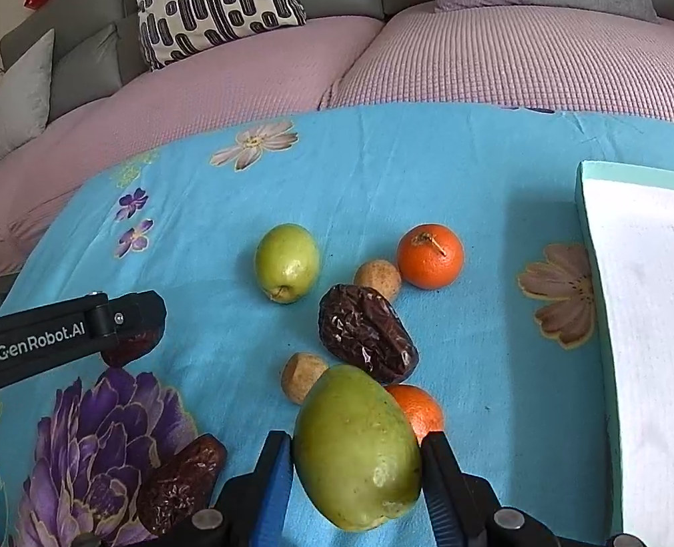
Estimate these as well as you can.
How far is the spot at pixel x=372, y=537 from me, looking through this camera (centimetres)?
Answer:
13.9 cm
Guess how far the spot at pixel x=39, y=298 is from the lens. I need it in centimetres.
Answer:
32.1 cm
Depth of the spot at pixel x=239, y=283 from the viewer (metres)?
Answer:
0.259 m
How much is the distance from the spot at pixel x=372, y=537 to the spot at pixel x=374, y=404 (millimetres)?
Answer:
74 mm
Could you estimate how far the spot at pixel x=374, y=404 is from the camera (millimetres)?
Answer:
111 mm
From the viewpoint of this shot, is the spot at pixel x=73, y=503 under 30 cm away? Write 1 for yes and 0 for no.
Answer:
1
